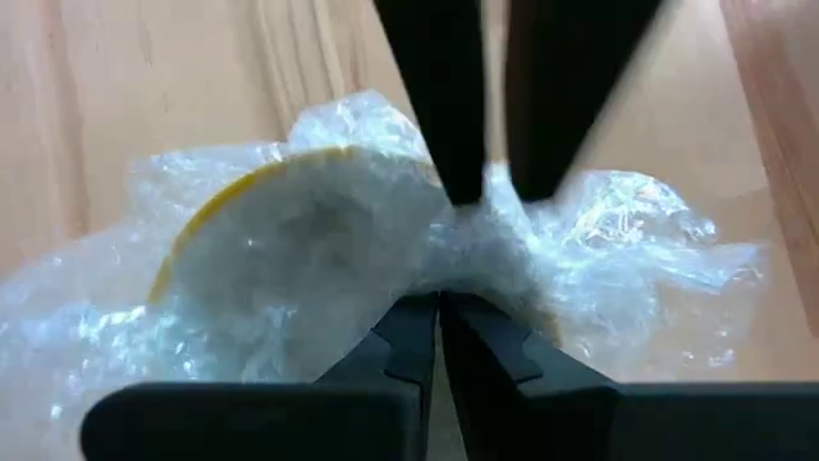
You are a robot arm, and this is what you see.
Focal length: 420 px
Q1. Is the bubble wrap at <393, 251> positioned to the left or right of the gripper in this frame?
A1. Confirmed: left.

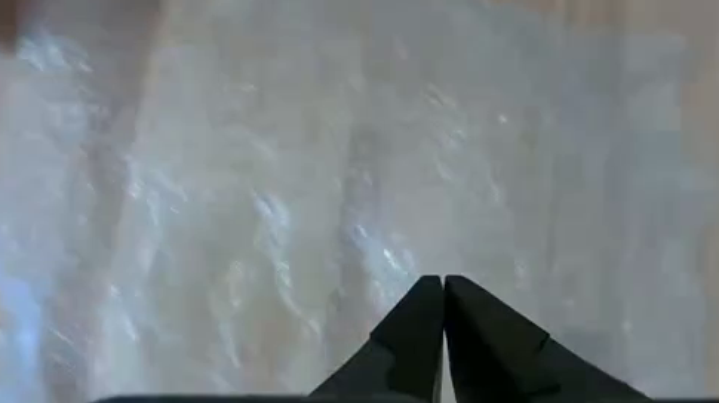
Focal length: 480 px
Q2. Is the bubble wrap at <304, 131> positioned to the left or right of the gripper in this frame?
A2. Confirmed: left.

